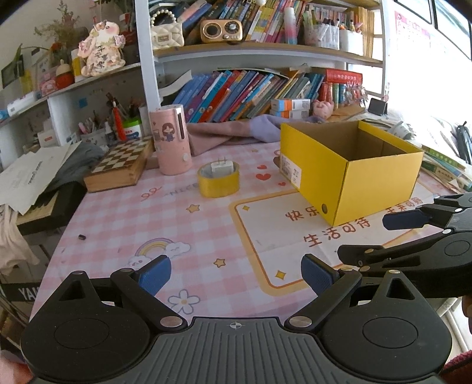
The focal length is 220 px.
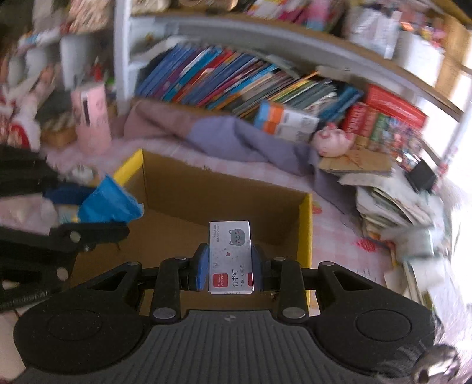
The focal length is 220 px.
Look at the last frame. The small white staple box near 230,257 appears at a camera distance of 5.4 in.
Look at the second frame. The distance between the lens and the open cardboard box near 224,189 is 11.5 in.
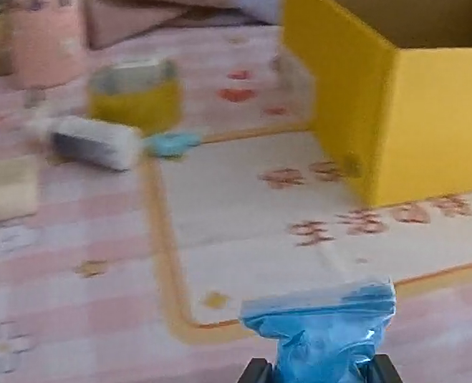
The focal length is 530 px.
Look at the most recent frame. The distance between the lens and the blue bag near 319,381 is 5.1 in.
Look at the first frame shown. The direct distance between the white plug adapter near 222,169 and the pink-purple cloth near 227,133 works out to 9.9 in.
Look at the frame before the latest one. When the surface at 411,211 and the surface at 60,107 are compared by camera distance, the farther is the surface at 60,107.
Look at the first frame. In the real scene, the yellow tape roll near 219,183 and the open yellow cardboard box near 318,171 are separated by 7.3 in, point to point.
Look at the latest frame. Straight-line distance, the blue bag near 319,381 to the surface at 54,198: 12.1 in.
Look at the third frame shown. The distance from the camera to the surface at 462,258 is 12.7 in.
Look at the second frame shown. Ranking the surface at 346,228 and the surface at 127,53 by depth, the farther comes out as the surface at 127,53.
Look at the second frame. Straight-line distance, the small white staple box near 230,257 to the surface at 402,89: 32.7 in.
